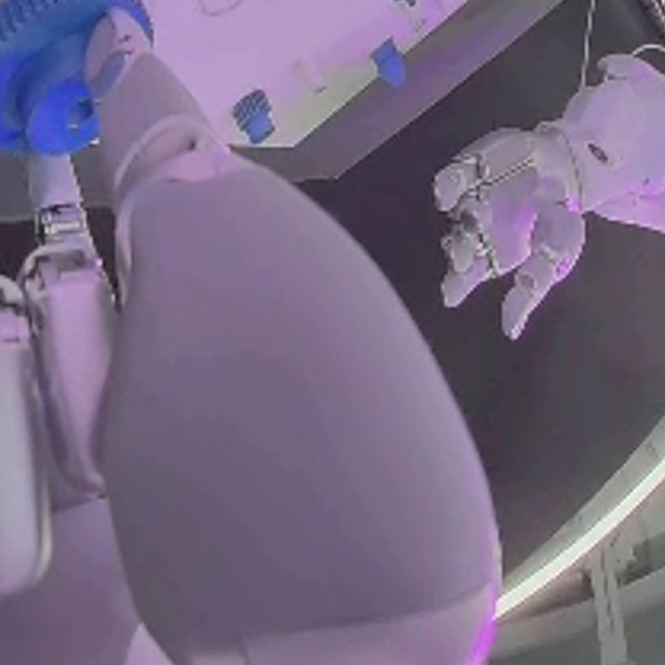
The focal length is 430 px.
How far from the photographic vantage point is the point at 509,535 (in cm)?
129.5

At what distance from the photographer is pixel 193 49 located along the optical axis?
15.2 cm

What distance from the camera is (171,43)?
5.48 inches

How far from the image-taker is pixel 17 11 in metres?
0.071

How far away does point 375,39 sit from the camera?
0.275m

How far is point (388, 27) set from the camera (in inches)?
10.54
